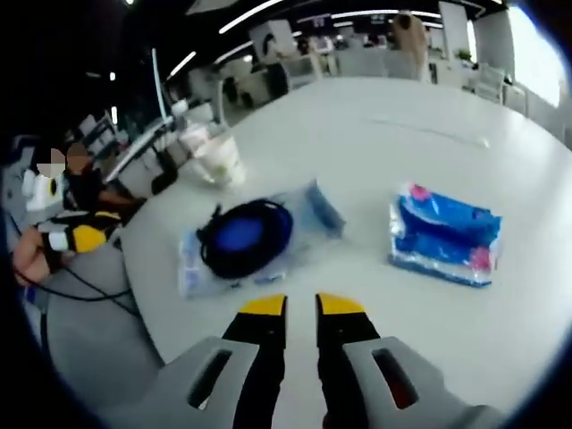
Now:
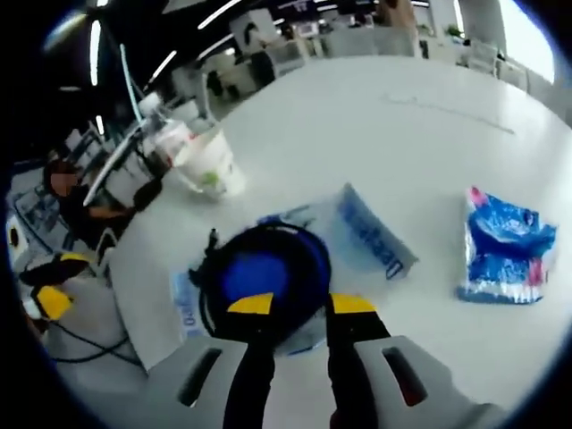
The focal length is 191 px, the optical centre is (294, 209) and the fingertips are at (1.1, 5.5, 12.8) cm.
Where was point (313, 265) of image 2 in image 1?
[280, 227]
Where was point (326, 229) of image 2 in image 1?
[295, 206]
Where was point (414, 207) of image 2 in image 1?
[362, 198]
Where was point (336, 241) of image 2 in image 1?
[299, 214]
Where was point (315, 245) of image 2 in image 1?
[285, 216]
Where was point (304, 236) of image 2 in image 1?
[279, 210]
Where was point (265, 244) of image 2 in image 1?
[252, 213]
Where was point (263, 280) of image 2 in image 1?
[246, 235]
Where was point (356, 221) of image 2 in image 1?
[313, 201]
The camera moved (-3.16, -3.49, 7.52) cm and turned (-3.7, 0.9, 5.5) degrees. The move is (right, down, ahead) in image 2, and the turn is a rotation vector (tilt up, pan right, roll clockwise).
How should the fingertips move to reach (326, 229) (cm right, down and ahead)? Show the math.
Same point in image 1: (295, 206)
Lens distortion: small
Without the rotation = (295, 206) rotated by (3.7, -0.9, -5.5) degrees = (291, 194)
Disparity in x = 291 - 326 = -35 px
Pixels from centre = 291 - 294 = -3 px
Depth = (focal length * move right - pixels from centre * move ahead) / disparity = (191 * (-3.16) - (-3) * 7.52) / (-35) = (-603.56 - (-22.56)) / (-35) = -581 / (-35) = 16.6 cm
Right of the camera = (x - centre x) * depth / focal length = (326 - 294) * 16.6 / 191 = 2.8 cm
Down from the camera = (y - centre y) * depth / focal length = (229 - 209) * 16.6 / 191 = 1.7 cm
Offset = (right, down, depth) - fingertips = (2.8, 1.7, 16.6) - (1.1, 5.5, 12.8) = (1.7, -3.8, 3.8) cm
Between the fingers? no
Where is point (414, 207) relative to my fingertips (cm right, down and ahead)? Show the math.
Same point in image 1: (362, 198)
Lens distortion: too large to triangulate
Depth ~ 15.0 cm
Right of the camera ~ 11.0 cm
Down from the camera ~ -0.2 cm
Offset = (right, down, depth) - fingertips = (11.0, -0.2, 15.0) - (1.1, 5.5, 12.8) = (9.9, -5.7, 2.2) cm
Between the fingers? no
